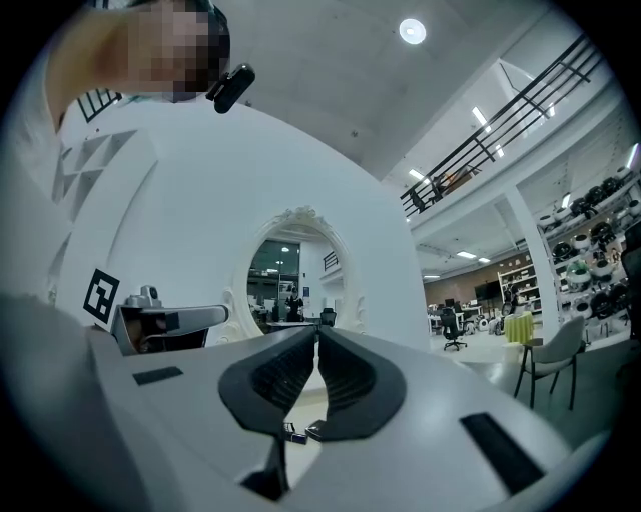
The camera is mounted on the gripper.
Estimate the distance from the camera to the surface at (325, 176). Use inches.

Approximately 36 inches

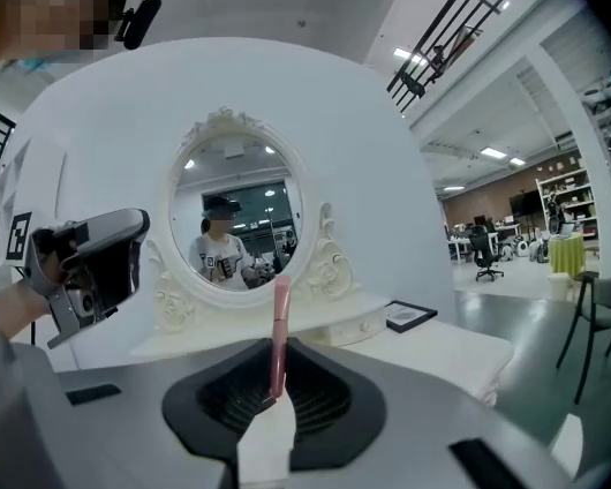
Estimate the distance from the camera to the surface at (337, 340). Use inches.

Approximately 17 inches

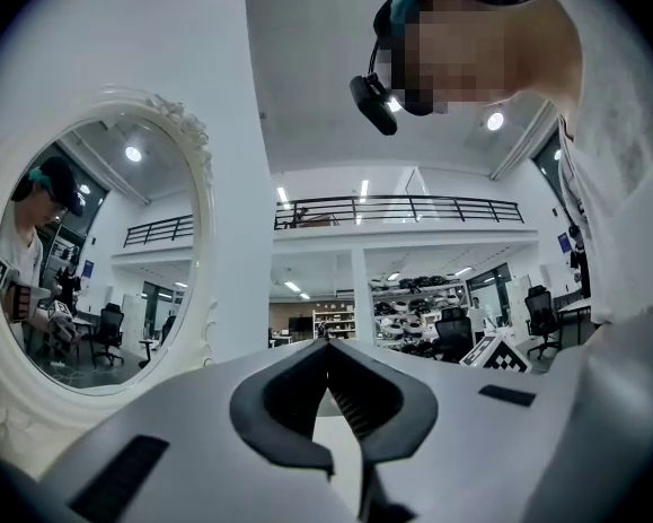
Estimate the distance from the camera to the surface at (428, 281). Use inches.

Approximately 120 inches

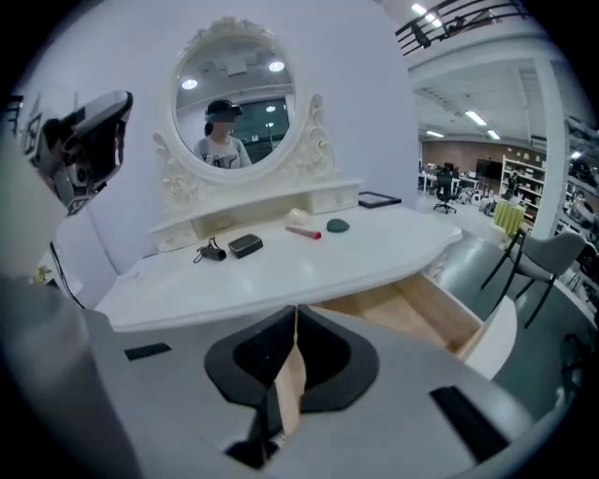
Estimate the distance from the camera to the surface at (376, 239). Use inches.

Approximately 10 inches

